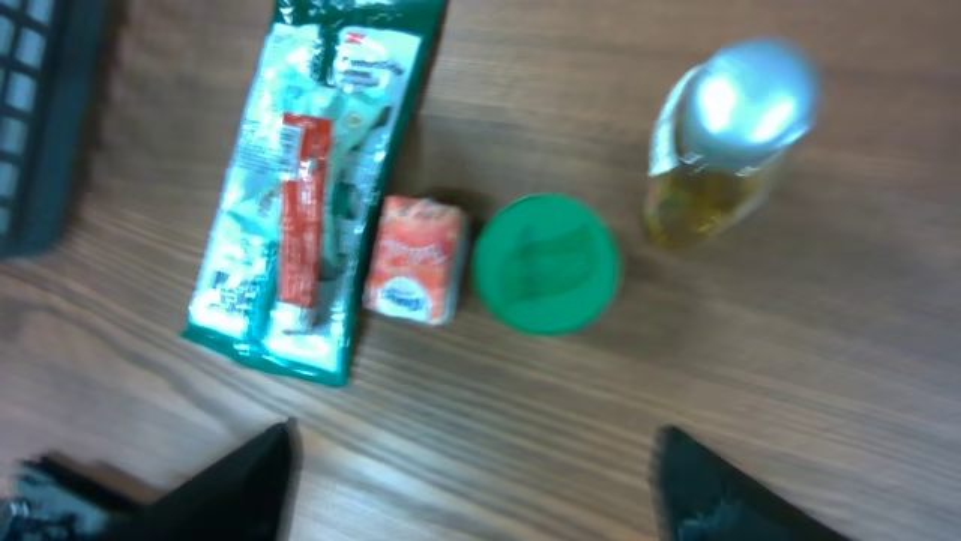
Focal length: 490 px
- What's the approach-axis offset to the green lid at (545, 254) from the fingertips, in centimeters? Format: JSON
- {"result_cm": 13.5}
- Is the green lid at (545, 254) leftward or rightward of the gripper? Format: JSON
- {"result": "right"}
